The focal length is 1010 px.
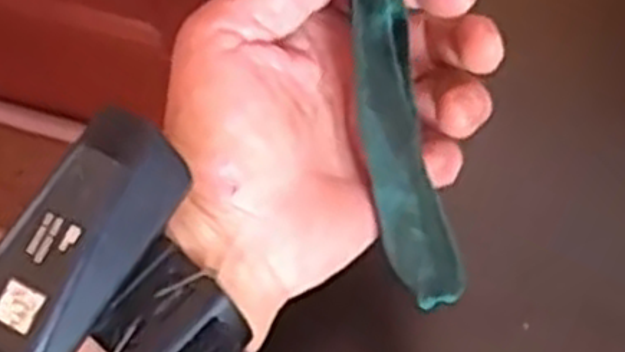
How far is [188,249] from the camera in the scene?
0.304m

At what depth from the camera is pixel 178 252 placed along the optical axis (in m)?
0.300

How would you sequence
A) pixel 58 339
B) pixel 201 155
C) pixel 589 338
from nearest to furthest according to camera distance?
pixel 58 339 < pixel 201 155 < pixel 589 338

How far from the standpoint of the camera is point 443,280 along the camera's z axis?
0.321 meters

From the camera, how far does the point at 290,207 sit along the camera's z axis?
1.029ft

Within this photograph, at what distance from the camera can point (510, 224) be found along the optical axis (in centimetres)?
67.7

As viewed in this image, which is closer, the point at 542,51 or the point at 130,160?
the point at 130,160

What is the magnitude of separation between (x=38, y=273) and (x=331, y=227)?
0.097 metres

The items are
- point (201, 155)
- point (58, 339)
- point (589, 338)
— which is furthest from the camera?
point (589, 338)

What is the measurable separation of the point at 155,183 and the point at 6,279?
0.045 metres

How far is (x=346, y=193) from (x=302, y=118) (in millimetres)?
29

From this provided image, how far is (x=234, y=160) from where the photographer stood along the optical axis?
0.306 meters

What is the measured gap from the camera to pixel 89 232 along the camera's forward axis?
0.266 metres

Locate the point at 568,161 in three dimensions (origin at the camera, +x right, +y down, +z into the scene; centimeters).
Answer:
(17.1, -0.9, 66.5)

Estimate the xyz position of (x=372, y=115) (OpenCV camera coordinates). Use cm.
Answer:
(1.9, -1.9, 31.4)

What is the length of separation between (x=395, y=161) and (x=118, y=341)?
0.324 ft

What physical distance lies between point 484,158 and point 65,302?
45.7 cm

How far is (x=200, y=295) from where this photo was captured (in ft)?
0.984

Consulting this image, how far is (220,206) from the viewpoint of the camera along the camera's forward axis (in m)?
0.306

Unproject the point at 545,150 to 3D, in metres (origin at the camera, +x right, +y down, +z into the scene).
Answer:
(0.156, -0.017, 0.669)

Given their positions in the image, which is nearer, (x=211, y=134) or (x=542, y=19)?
(x=211, y=134)

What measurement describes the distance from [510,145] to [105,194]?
1.476 ft

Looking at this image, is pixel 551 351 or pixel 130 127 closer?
pixel 130 127
